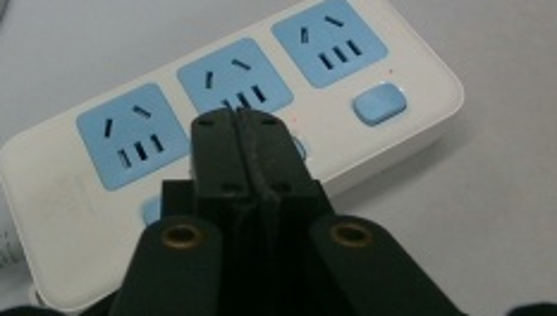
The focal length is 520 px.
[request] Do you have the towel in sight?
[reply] no
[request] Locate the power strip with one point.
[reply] column 161, row 163
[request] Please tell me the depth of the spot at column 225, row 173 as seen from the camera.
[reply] around 0.091 m
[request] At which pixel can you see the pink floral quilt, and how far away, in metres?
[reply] pink floral quilt not found
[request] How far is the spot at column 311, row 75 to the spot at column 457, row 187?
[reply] around 0.074 m
